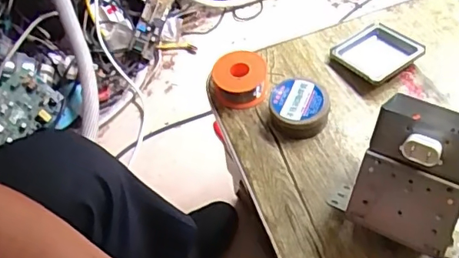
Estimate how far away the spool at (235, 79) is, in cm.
50.4
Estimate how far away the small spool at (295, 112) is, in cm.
47.2
